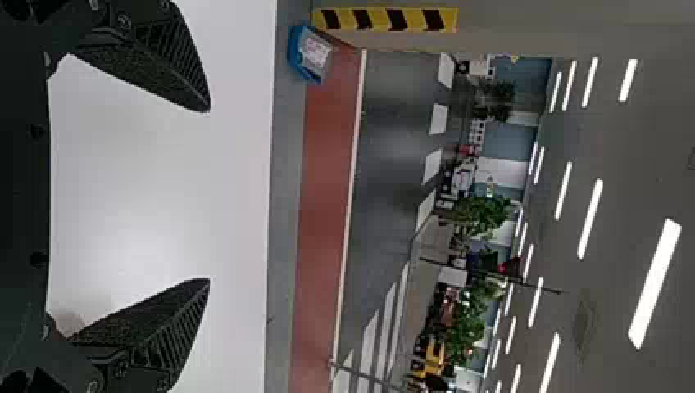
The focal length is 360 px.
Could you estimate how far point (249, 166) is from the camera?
1.365ft

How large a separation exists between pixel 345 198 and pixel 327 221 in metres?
0.355

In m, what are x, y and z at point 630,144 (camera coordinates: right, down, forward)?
(3.633, -0.646, 4.517)

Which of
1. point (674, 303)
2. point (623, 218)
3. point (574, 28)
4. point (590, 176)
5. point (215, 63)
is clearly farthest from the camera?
point (590, 176)

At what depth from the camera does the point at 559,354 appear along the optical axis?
18.508ft

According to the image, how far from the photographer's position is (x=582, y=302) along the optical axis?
5.048 m

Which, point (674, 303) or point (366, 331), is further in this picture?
point (366, 331)

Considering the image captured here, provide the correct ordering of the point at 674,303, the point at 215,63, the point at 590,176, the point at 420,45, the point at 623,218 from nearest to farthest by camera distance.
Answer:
the point at 215,63 < the point at 420,45 < the point at 674,303 < the point at 623,218 < the point at 590,176

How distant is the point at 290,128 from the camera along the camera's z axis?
2038 mm

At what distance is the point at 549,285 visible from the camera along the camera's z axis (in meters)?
7.258

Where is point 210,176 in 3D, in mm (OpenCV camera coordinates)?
(-140, -19, 362)

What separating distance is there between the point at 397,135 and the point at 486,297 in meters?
10.188

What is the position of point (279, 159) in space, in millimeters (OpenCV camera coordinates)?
(-381, -198, 1986)

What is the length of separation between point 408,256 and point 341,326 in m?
3.286

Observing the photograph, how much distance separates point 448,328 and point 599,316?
664.8cm

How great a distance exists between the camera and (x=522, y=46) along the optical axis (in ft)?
6.646

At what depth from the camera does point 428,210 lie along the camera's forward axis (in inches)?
319.49

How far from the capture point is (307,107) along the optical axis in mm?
2172

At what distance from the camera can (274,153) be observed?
75.97 inches

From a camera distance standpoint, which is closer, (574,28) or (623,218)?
(574,28)

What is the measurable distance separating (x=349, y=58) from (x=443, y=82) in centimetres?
473.6

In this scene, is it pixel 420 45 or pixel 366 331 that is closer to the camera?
pixel 420 45

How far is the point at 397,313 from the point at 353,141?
435.9 centimetres
